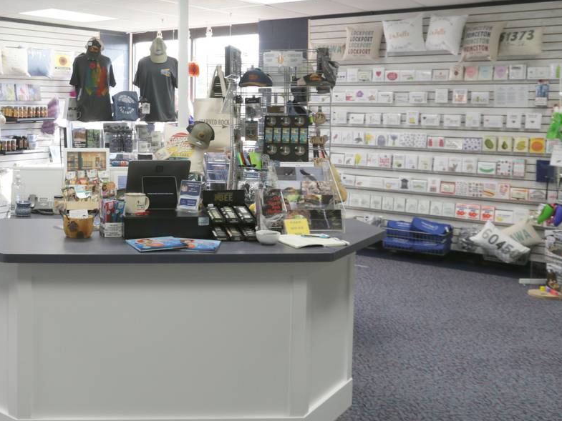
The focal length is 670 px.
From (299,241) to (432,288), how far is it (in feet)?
11.6

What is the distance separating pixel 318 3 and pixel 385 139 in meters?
1.81

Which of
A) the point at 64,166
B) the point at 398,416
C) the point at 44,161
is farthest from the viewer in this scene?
the point at 44,161

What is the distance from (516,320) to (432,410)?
2.06m

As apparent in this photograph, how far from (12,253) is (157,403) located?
3.27 feet

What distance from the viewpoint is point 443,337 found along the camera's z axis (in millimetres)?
5051

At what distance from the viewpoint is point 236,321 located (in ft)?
10.6

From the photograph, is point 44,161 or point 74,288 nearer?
point 74,288

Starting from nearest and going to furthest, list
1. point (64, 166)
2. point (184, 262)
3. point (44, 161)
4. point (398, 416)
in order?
point (184, 262), point (398, 416), point (64, 166), point (44, 161)

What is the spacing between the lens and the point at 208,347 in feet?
10.6

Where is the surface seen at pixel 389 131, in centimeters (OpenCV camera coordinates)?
(130, -96, 803)

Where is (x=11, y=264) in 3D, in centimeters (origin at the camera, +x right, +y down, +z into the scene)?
(-126, 25, 309)

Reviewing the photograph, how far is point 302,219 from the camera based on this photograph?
3519 mm

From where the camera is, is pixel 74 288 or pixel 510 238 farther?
pixel 510 238

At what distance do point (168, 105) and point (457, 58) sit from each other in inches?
129

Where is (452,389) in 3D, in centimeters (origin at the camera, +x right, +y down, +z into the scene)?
(103, 108, 410)

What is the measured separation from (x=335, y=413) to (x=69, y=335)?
147 centimetres

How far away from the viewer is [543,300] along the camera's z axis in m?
6.17

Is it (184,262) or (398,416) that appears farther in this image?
(398,416)

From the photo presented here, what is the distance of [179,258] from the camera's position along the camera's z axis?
10.0 feet

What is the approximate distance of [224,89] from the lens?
4316 millimetres

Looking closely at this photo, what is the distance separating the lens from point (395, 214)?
8.11m

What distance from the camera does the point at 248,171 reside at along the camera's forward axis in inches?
157
